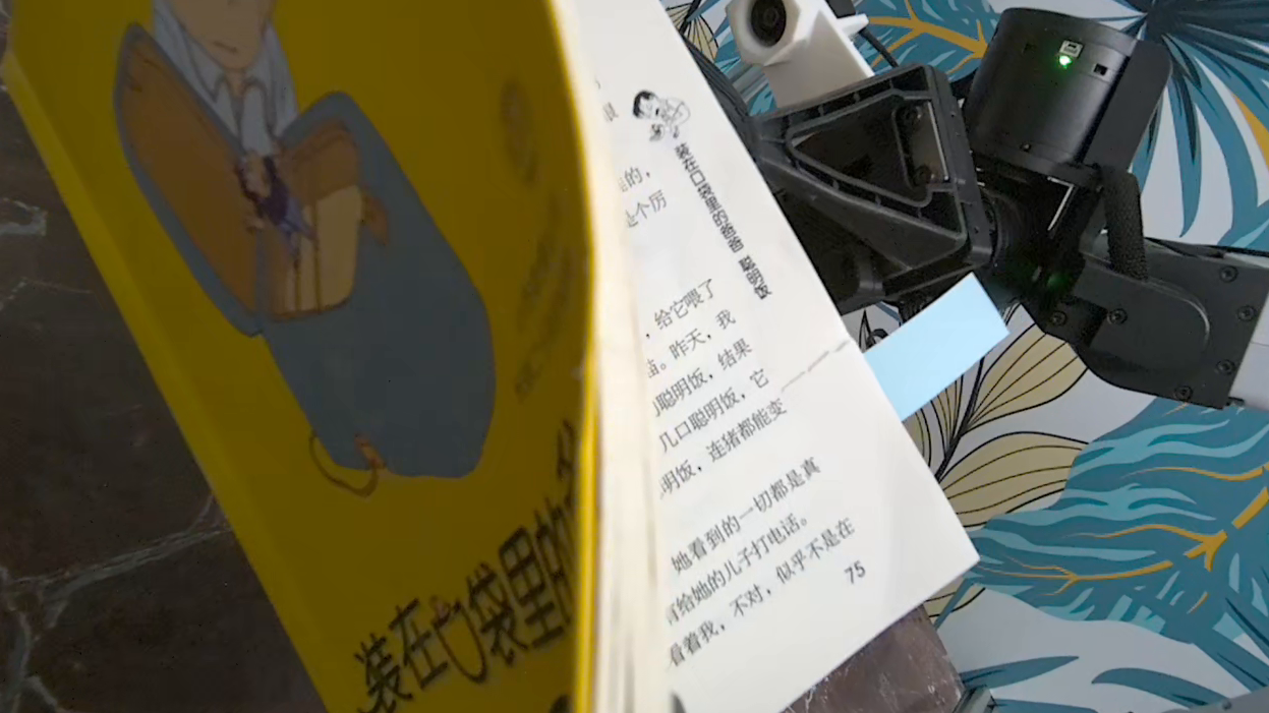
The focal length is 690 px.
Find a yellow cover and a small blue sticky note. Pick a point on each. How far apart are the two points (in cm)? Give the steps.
Yellow cover: at (285, 66), depth ≈ 11.9 cm
Small blue sticky note: at (936, 346), depth ≈ 21.8 cm
Difference in the image plane ≈ 16.7 cm
Depth difference = 21.8 - 11.9 = 9.9 cm
Total distance = √(difference in the image plane² + depth difference²) = √(16.7² + 9.9²) = 19.4 cm
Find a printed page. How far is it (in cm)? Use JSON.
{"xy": [808, 528], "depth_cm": 17.0}
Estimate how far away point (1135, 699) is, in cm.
63.6
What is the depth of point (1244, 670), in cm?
59.5
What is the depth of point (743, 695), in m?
0.156
